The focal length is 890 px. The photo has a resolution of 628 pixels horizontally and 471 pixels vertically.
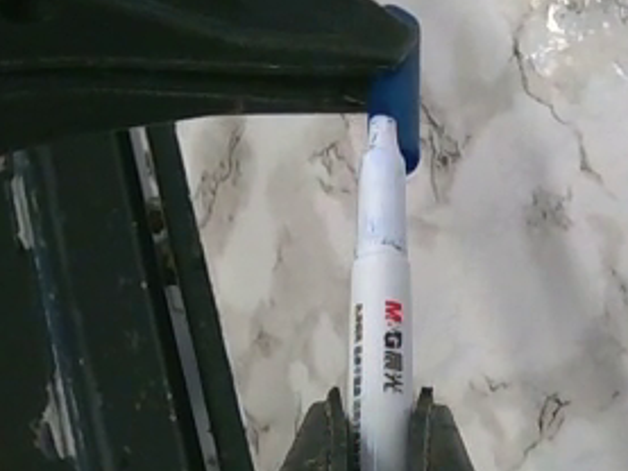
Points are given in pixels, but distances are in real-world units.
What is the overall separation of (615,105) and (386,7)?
0.286 feet

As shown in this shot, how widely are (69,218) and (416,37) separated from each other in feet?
0.823

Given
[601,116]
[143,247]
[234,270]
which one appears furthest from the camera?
[143,247]

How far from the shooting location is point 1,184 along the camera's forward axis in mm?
442

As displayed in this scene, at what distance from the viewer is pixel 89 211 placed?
40.5 cm

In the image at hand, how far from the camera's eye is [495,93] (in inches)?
11.04

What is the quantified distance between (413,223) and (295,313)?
59 mm

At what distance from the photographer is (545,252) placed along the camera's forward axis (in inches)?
10.42

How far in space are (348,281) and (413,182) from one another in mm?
43

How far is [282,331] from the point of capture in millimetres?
329

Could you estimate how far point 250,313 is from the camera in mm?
340

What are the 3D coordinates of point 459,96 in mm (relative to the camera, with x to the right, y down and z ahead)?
(47, -45, 289)

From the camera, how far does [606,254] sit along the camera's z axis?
25.2 cm

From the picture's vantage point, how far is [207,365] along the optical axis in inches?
14.12

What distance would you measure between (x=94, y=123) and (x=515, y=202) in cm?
13.8

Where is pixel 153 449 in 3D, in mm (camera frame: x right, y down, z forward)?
(-65, 88, 370)

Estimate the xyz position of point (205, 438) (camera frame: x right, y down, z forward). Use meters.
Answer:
(-0.043, 0.081, 0.359)

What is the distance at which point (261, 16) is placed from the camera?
0.185 m

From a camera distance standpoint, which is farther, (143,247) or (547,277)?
(143,247)

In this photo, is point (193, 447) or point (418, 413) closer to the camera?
point (418, 413)

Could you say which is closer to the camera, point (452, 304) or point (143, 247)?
point (452, 304)

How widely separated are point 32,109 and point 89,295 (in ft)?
0.777

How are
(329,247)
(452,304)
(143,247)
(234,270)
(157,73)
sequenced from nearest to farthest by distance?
(157,73), (452,304), (329,247), (234,270), (143,247)
